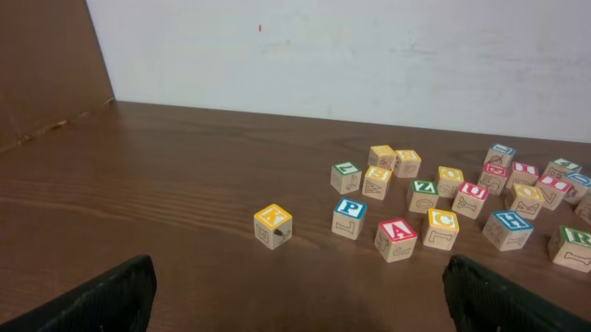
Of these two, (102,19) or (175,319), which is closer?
(175,319)

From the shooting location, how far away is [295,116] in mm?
627

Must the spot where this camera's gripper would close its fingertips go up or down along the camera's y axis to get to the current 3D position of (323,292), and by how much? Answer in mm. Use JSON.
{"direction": "down", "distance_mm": 82}

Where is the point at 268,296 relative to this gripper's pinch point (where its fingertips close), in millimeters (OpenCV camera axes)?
(-26, 83, 174)

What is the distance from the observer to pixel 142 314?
0.295 ft

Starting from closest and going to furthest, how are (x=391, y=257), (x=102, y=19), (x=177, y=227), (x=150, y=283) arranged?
(x=150, y=283), (x=391, y=257), (x=177, y=227), (x=102, y=19)

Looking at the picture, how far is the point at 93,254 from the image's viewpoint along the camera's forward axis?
0.30m

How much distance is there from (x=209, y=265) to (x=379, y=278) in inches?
6.62

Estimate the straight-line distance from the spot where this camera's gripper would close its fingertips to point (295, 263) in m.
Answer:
0.22

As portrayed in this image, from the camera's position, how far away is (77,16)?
1.879 ft

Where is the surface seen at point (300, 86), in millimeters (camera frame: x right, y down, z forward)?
(6, -159, 596)

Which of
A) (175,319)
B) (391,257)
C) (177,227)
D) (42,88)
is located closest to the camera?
(175,319)

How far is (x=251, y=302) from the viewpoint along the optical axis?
0.26 metres

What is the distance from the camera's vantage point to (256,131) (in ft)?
1.84

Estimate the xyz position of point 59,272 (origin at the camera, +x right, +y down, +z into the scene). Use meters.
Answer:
(-0.228, 0.102, 0.284)

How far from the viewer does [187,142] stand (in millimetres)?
518

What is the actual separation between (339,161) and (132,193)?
297mm

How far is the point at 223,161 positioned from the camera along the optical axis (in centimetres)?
46.6

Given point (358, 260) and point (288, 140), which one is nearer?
point (358, 260)

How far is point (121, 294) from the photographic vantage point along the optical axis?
8.0 centimetres

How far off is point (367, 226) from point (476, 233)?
125 millimetres

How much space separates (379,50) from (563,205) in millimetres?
362

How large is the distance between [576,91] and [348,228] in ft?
1.69

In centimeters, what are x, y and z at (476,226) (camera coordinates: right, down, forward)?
(21.4, 7.2, 35.5)

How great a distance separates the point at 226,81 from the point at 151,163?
246 millimetres

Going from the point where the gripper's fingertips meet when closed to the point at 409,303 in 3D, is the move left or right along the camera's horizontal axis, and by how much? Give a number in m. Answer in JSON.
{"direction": "right", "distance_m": 0.101}
